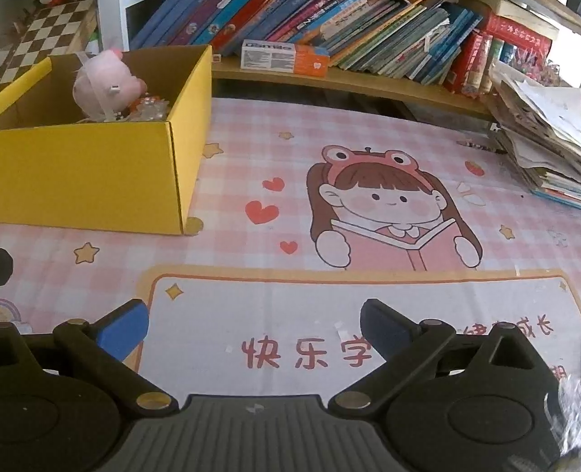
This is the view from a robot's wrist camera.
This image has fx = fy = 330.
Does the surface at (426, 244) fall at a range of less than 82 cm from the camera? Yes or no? Yes.
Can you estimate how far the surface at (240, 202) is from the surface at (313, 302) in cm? About 13 cm.
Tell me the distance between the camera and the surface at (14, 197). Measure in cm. About 25 cm.
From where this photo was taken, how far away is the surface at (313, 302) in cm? About 28 cm.
